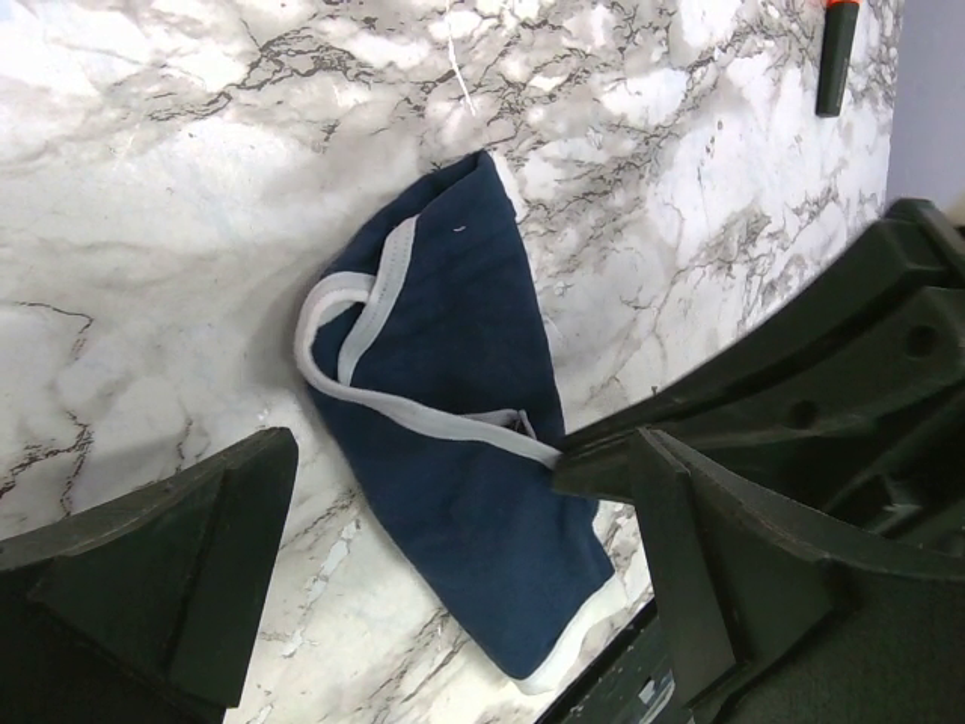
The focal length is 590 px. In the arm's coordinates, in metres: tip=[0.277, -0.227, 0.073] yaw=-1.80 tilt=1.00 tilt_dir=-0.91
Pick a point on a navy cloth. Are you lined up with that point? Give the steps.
Navy cloth: pixel (507, 549)
Going straight down, the gripper lands at: (363, 414)
Offset right in the image ≈ 0.063 m
Offset up in the image ≈ -0.065 m
Image right, in the arm's axes = (cos(yaw), sin(yaw)) = (cos(-1.80), sin(-1.80)) = (-0.227, -0.974)
Image up, in the arm's axes = (-sin(yaw), cos(yaw)) = (0.974, -0.227)
Move = offset right × image right + offset up × image up = 0.063 × (-0.227, -0.974) + (-0.065) × (0.974, -0.227) = (-0.078, -0.047) m
Goal = tip + move = (0.277, -0.227) + (-0.078, -0.047) = (0.199, -0.274) m
Distance to move = √((-0.078)² + (-0.047)²) = 0.091 m
Lined up (within 0.02 m)? 0.091 ≥ 0.02, so no
